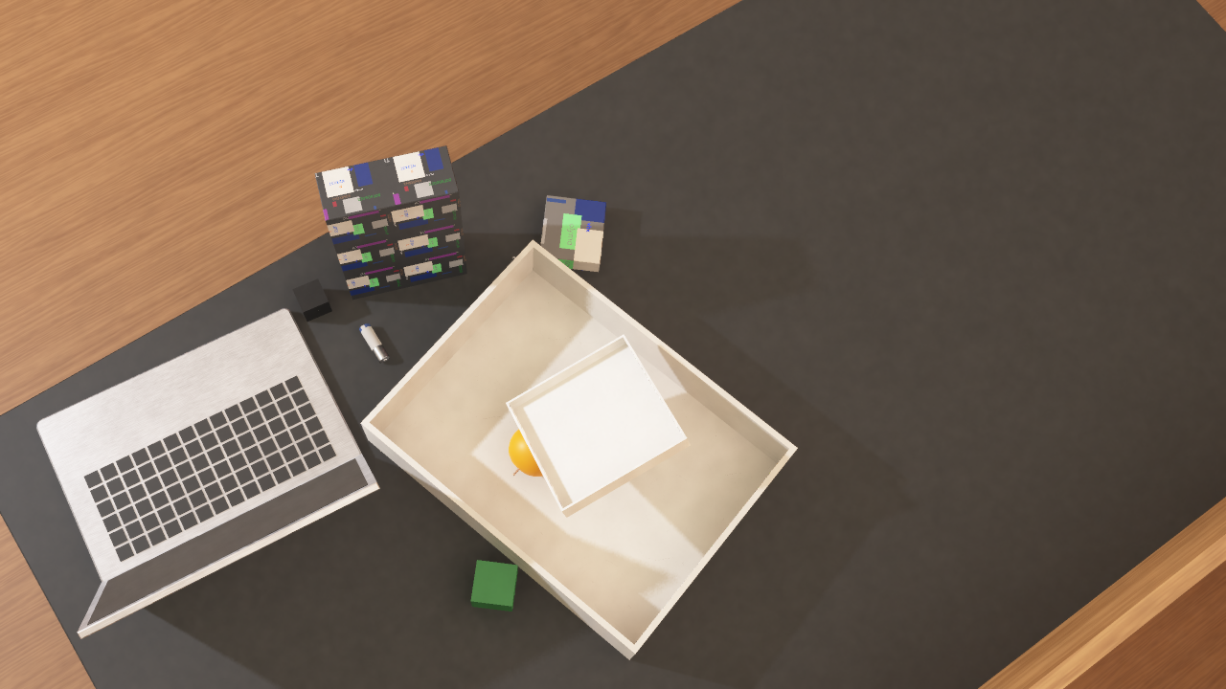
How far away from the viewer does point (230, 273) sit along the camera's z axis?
2.245 metres

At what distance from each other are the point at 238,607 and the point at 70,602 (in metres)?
0.186

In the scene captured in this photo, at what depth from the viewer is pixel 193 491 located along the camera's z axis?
1.425 meters

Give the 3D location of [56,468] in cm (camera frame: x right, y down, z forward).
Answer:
(-63.8, 14.2, 142.2)

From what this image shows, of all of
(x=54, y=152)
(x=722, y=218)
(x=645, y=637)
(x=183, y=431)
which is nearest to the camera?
(x=645, y=637)

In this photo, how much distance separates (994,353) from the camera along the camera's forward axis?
1.567 m

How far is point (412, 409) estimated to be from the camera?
1.485m

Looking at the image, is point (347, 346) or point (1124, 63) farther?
point (1124, 63)

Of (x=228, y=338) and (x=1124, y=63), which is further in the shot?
(x=1124, y=63)

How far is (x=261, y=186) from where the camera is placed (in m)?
2.307

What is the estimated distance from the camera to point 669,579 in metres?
1.440

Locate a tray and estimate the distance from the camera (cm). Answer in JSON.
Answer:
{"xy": [597, 425], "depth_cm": 140.3}

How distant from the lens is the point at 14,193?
7.434 ft

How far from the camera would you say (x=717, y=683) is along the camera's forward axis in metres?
1.408

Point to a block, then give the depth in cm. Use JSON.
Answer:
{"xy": [494, 586], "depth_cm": 138.1}

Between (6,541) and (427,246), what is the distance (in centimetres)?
109.9

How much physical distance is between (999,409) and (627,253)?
0.503m

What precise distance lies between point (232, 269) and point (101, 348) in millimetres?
264

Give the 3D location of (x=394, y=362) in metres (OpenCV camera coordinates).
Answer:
(-0.266, 0.022, 1.506)
